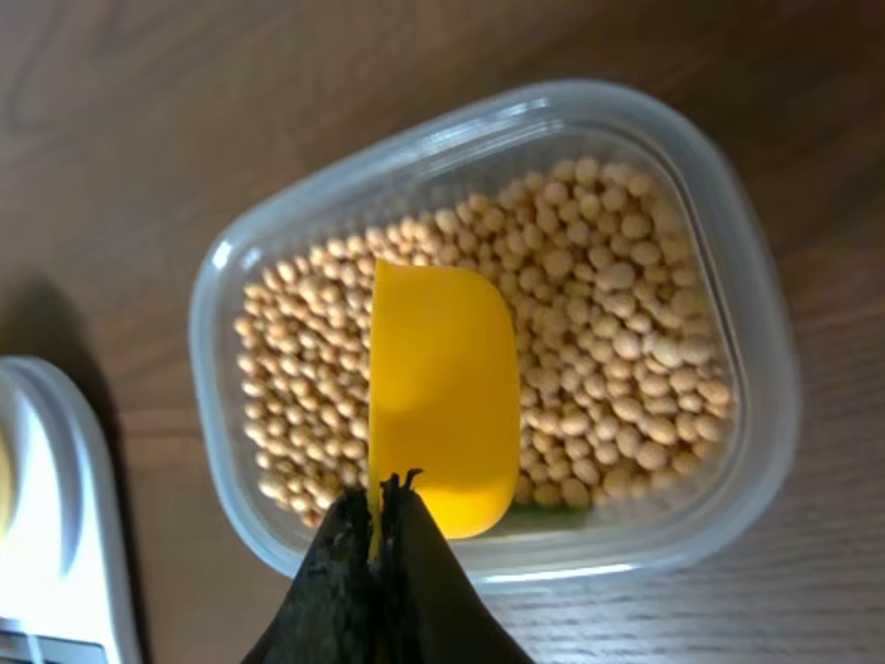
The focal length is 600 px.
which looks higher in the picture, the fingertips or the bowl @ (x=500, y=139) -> the bowl @ (x=500, y=139)
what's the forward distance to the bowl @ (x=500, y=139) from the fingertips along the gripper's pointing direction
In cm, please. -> 9.0 centimeters
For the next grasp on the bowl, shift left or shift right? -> right
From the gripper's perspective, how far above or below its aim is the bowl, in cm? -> 5.1 centimeters up
